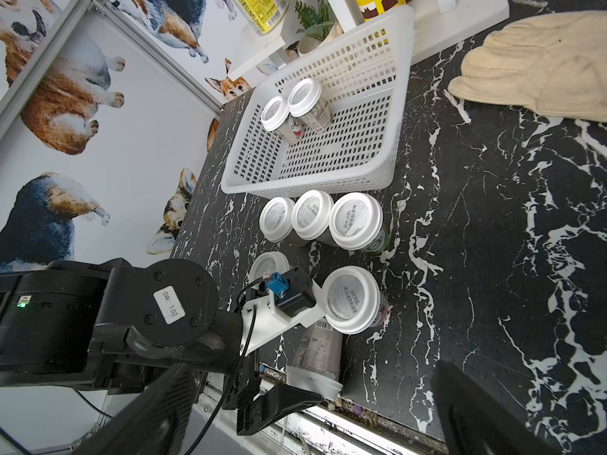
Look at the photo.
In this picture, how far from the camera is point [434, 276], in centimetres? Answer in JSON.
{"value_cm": 30.9}
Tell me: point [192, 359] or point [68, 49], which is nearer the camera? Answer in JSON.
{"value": "point [192, 359]"}
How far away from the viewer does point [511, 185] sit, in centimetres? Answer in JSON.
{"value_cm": 29.3}
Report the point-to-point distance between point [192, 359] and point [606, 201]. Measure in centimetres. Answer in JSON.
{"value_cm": 40.8}
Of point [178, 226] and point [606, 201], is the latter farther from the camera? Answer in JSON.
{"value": false}
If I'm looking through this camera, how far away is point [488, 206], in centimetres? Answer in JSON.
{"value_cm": 30.0}
